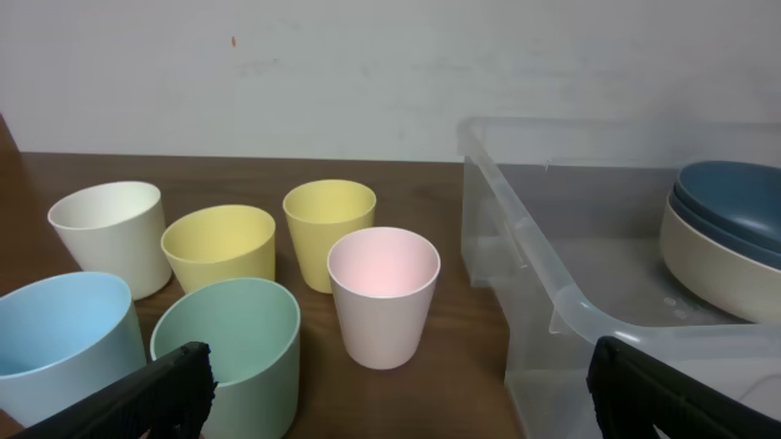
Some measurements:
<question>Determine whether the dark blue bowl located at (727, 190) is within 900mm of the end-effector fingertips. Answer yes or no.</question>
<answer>Yes.</answer>
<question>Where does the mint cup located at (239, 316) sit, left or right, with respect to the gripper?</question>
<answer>I'd say left.</answer>
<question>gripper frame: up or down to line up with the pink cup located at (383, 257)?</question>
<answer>Go down.</answer>
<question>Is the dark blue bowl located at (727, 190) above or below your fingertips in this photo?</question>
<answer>The dark blue bowl located at (727, 190) appears above the fingertips in the photo.</answer>
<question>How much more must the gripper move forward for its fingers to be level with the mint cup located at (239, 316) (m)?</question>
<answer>The mint cup located at (239, 316): 0.129m.</answer>
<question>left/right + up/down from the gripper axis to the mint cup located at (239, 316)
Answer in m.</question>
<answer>Shift 0.097m left and 0.094m down.</answer>
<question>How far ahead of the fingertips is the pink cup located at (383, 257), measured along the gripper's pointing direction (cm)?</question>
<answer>Close to 18.9cm.</answer>
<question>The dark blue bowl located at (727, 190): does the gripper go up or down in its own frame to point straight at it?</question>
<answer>It's down.</answer>
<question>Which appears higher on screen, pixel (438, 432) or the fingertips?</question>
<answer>In the picture, the fingertips appear higher than pixel (438, 432).</answer>
